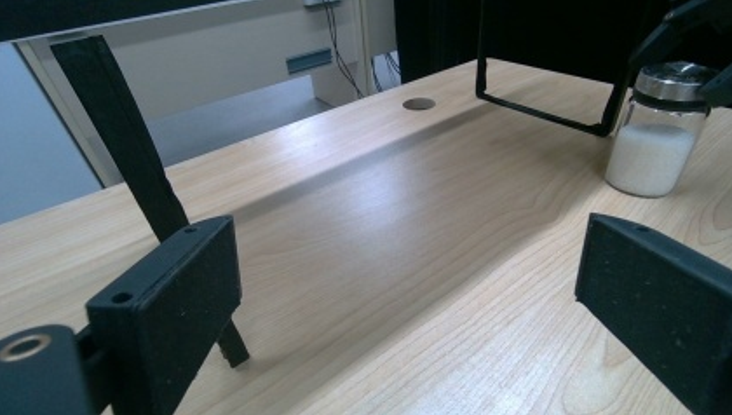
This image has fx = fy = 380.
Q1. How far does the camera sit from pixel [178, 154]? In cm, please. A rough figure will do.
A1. 213 cm

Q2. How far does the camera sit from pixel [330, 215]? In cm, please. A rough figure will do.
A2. 47 cm

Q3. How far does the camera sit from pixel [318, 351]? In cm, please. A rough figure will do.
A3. 31 cm

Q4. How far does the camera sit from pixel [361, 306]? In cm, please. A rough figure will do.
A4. 35 cm

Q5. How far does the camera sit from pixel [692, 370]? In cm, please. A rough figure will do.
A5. 7 cm

